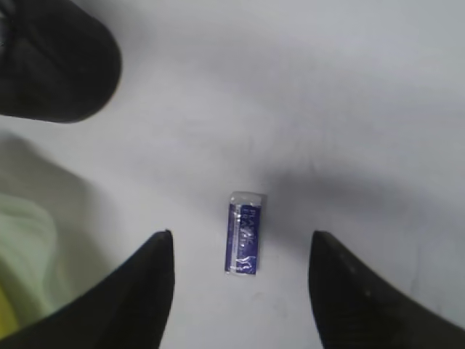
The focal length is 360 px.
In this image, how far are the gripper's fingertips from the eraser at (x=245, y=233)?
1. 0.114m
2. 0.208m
1
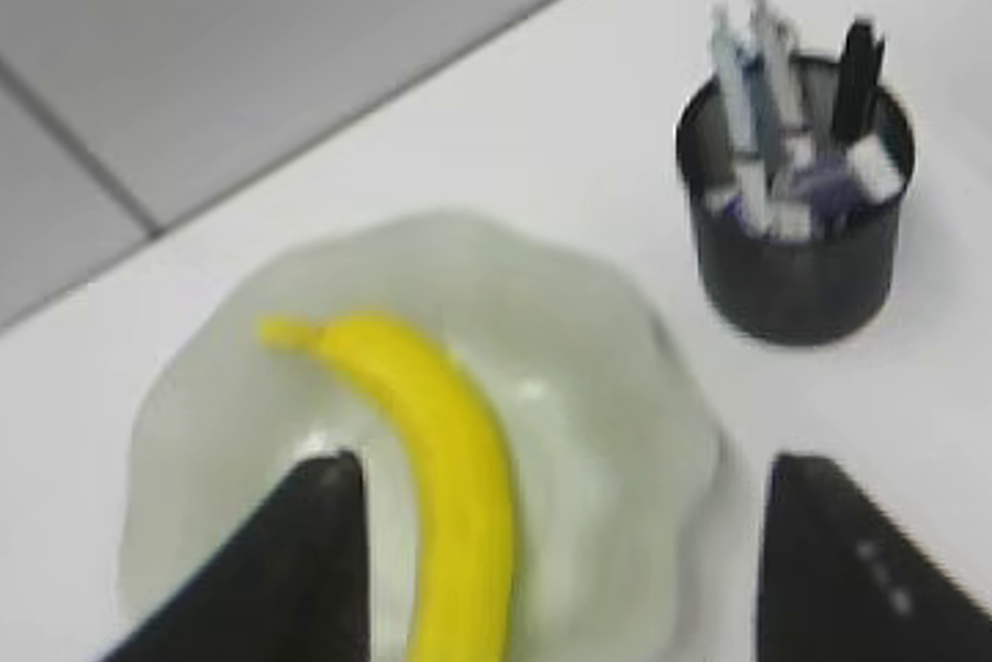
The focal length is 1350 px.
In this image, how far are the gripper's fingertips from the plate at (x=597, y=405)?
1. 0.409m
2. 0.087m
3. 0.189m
1
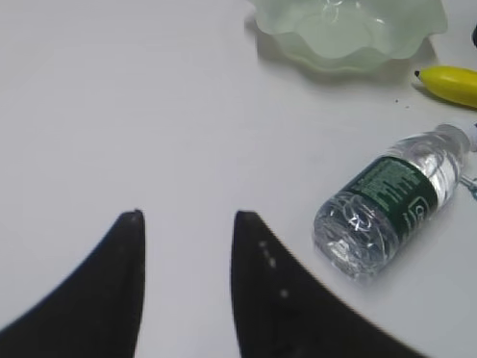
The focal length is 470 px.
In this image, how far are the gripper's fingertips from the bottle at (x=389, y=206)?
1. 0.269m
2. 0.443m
1
